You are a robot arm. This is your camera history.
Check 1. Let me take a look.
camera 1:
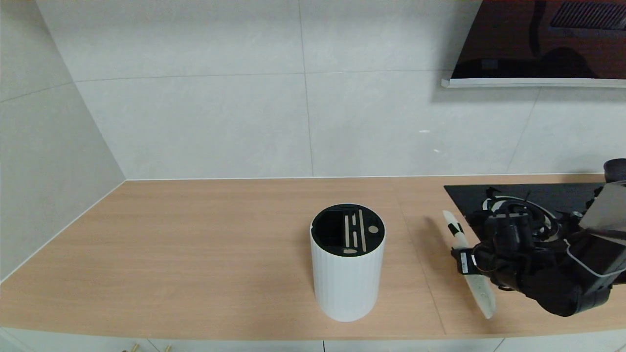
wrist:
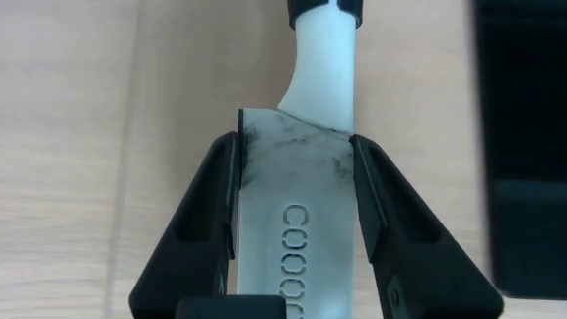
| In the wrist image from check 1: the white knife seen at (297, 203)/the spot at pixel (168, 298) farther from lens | The white knife seen at (297, 203). |
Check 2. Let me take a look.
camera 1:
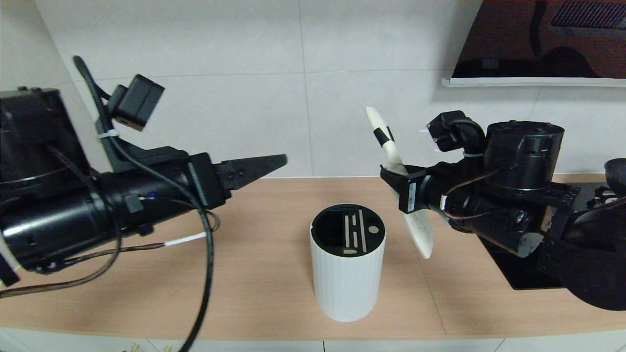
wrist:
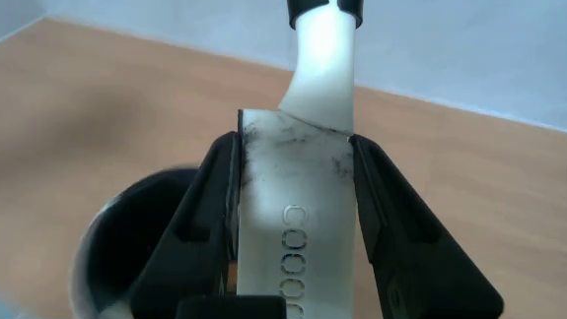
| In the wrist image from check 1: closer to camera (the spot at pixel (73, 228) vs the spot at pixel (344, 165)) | The spot at pixel (344, 165). |
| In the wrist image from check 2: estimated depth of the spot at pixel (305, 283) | 0.11 meters. |
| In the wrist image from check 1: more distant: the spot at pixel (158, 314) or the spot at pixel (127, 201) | The spot at pixel (127, 201). |
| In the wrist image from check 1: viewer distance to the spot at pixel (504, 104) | 0.21 meters. |
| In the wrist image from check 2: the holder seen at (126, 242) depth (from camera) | 0.25 meters. |
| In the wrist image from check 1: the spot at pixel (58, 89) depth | 0.19 meters. |
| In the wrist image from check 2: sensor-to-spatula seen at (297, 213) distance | 0.11 meters. |
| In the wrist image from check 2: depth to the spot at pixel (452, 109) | 0.61 meters. |
